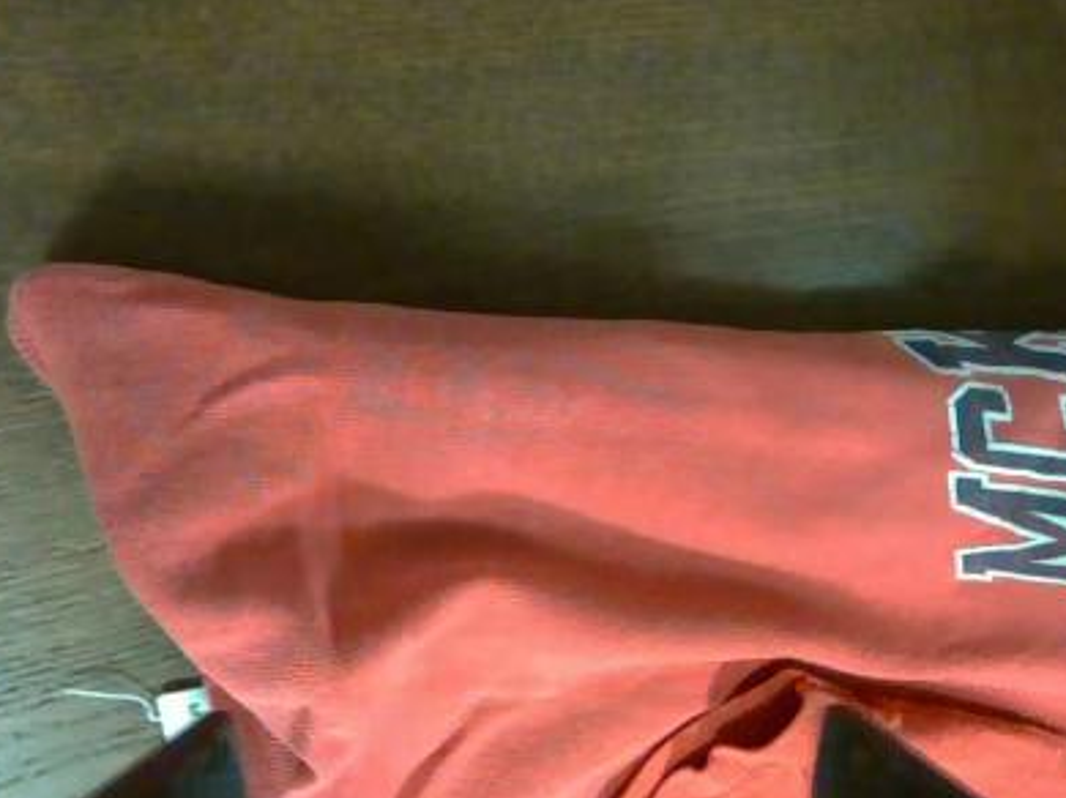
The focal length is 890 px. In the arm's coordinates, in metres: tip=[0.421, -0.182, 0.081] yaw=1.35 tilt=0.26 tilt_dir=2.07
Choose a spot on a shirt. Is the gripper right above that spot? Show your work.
Shirt: pixel (561, 550)
Going straight down, the gripper lands at: (459, 526)
Gap right in the image ≈ 0.019 m
Gap up in the image ≈ -0.006 m
Image right, in the arm's axes = (cos(yaw), sin(yaw)) = (cos(1.35), sin(1.35)) = (0.219, 0.976)
Image up, in the arm's axes = (-sin(yaw), cos(yaw)) = (-0.976, 0.219)
Move = gap right × image right + gap up × image up = 0.019 × (0.219, 0.976) + (-0.006) × (-0.976, 0.219) = (0.010, 0.017) m
Goal = tip + move = (0.421, -0.182) + (0.010, 0.017) = (0.431, -0.165) m
Distance to move = √(0.010² + 0.017²) = 0.01972 m
Lined up (within 0.02 m)? 0.01972 < 0.02, so yes
